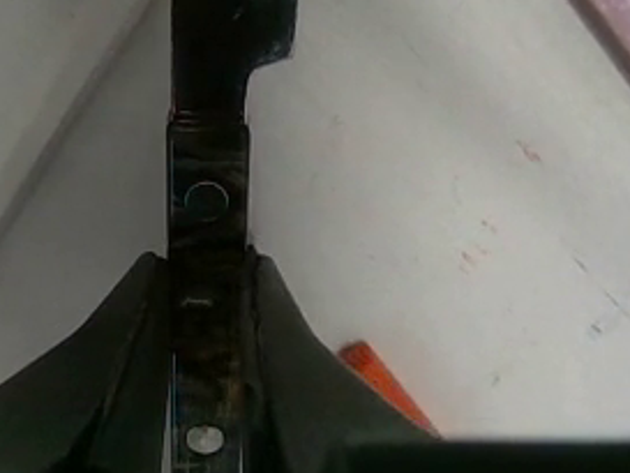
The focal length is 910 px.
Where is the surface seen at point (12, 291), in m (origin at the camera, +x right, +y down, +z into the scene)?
(-0.052, 0.009, 0.151)

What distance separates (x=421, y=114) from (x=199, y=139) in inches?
1.54

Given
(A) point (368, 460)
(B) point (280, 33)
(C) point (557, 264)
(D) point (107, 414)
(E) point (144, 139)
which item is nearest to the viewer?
(A) point (368, 460)

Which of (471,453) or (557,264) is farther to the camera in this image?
(557,264)

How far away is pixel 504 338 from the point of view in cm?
17.0

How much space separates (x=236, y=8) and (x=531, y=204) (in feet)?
0.217

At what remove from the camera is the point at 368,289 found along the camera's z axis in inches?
6.34

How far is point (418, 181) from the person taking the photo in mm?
152

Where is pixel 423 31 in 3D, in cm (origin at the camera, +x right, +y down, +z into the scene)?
(1.6, -3.2, 13.9)

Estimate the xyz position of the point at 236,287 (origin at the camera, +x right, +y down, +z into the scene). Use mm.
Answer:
(-12, 7, 136)

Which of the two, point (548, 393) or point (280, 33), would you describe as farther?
point (548, 393)

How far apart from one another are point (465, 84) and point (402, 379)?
0.191 feet

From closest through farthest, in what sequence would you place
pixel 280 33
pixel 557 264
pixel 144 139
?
pixel 280 33 < pixel 144 139 < pixel 557 264

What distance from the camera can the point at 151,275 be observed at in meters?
0.131

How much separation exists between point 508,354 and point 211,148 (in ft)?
0.249

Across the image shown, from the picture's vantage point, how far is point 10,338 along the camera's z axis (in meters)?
0.156

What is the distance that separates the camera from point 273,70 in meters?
0.138

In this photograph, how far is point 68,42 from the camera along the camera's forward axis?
132mm

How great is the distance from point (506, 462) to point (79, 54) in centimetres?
11.3

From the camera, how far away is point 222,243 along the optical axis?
5.23 inches

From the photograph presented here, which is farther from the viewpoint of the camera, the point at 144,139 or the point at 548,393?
the point at 548,393

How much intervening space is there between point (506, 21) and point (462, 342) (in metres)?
0.060

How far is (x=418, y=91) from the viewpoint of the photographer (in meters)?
0.144
